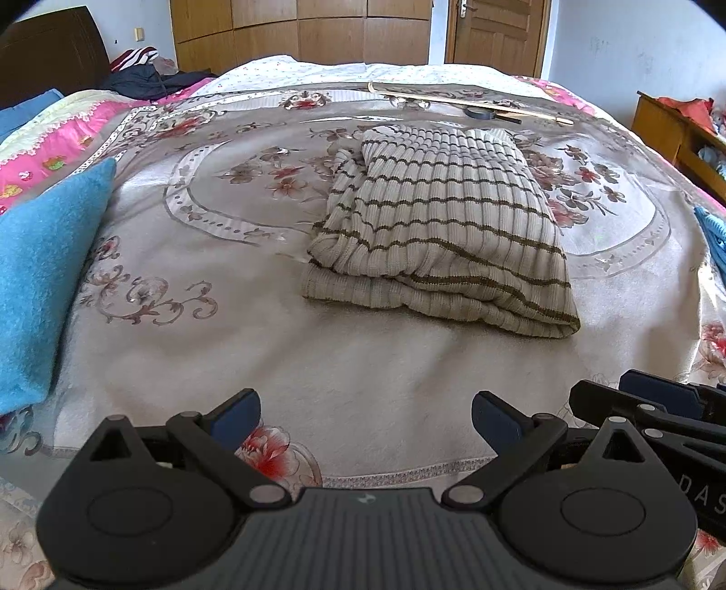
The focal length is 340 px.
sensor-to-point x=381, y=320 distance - 21.1 centimetres
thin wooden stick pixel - x=495, y=106
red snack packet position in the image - Not visible
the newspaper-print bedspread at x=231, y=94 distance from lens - Newspaper-print bedspread not found
